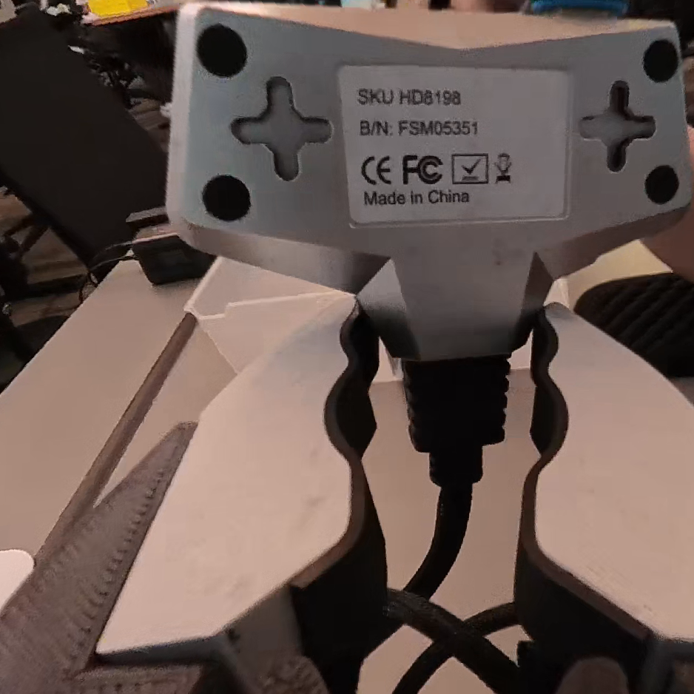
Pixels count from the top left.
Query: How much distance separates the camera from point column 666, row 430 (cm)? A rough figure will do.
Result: about 8 cm
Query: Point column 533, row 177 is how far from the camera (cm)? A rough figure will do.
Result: about 10 cm
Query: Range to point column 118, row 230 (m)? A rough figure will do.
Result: about 1.09 m
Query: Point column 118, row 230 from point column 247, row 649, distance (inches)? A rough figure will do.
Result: about 43 in
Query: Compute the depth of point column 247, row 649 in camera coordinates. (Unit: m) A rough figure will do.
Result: about 0.07 m
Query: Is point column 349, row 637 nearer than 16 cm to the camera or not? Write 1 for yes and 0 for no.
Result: 1
